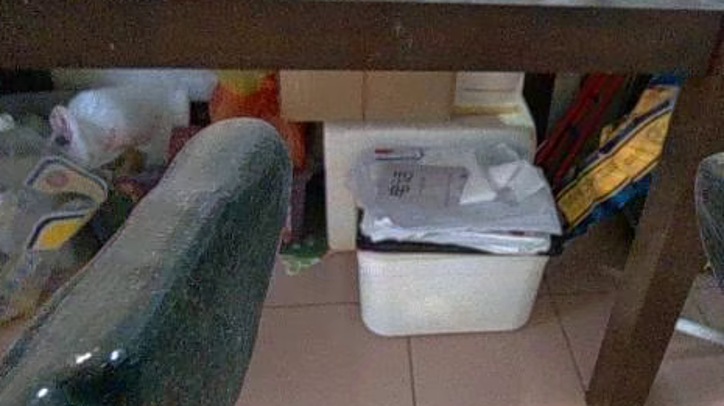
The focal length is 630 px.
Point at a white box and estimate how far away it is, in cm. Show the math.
Pixel: (413, 294)
Endpoints: (361, 292), (535, 297)
Size in the image = sqrt((535 - 361)^2 + (297 - 292)^2) = 174 px
Real size ≈ 29.1 cm
Distance = focal length * real size / size in the image = 630 * 29.1 / 174 = 105.4 cm
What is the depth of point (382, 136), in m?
1.100
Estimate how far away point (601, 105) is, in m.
1.244
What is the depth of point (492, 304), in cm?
106.6
